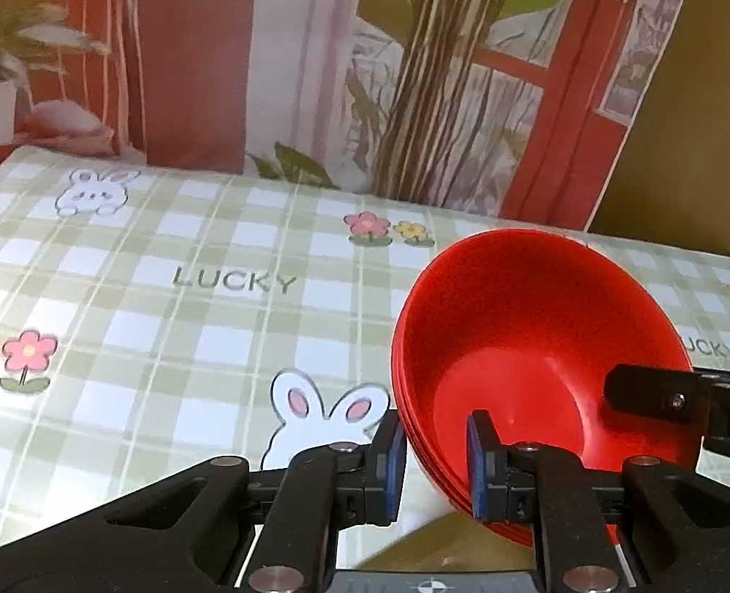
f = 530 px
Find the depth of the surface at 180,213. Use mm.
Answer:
422 millimetres
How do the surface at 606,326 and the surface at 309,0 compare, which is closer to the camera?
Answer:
the surface at 606,326
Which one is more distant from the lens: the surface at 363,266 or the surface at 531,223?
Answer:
the surface at 531,223
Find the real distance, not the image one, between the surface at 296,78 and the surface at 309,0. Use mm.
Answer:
77 millimetres
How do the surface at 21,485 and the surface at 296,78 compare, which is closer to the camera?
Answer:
the surface at 21,485
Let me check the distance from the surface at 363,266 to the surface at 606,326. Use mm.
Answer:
229 millimetres
